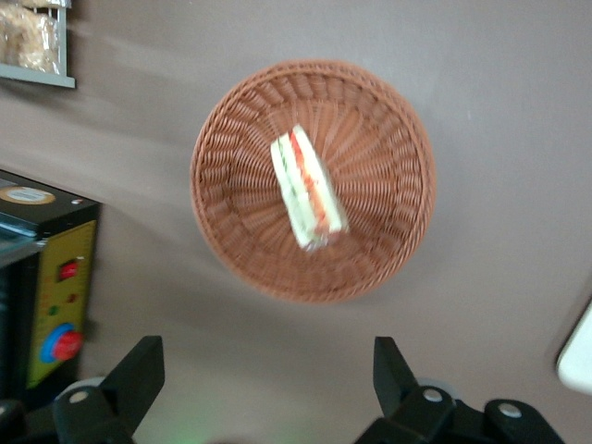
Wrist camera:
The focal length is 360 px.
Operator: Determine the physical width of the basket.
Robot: 29.1 centimetres
